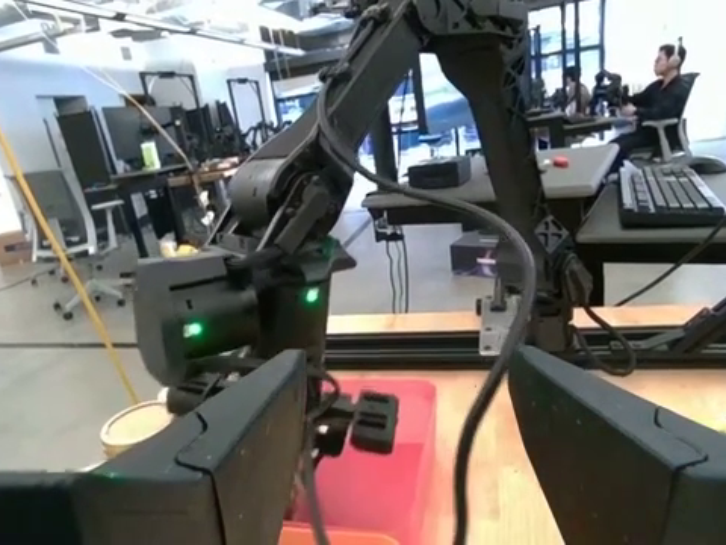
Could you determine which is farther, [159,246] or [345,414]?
[159,246]

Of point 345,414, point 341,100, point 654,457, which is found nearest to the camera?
point 654,457

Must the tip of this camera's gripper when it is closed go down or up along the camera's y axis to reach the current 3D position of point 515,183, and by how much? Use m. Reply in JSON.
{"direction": "up", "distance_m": 0.110}

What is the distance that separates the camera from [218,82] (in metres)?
5.040

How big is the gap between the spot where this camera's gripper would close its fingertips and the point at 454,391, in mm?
478

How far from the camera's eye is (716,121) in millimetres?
4487

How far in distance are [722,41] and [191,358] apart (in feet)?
18.155

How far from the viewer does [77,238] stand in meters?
3.680

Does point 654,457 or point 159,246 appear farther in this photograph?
point 159,246

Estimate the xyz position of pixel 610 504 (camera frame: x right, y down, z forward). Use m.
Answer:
(0.036, 0.033, 0.070)

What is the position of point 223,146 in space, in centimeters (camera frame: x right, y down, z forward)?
(-137.7, -123.9, 479.8)

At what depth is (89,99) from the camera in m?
4.849

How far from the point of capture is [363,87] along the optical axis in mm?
344

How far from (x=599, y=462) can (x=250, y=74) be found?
552.5 cm

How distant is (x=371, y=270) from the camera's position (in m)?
3.584

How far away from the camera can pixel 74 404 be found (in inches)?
95.15

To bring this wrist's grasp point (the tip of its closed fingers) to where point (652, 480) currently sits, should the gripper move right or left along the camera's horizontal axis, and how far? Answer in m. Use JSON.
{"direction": "right", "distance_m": 0.027}

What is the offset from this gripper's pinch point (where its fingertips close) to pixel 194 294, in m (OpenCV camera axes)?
(-0.109, -0.007, 0.180)

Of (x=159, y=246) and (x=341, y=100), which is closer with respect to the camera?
(x=341, y=100)

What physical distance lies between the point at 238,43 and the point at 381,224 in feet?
15.226

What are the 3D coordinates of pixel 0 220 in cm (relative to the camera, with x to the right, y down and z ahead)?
(-393.4, -56.7, 523.3)

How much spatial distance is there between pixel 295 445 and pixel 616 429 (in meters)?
0.055

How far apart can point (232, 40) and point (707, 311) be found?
5311 mm

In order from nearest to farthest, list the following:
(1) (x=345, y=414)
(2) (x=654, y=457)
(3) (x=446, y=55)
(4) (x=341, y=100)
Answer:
(2) (x=654, y=457), (4) (x=341, y=100), (1) (x=345, y=414), (3) (x=446, y=55)

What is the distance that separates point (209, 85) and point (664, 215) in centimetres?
507.5

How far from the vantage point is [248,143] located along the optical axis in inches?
198.85

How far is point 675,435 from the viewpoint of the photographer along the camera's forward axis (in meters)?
0.064
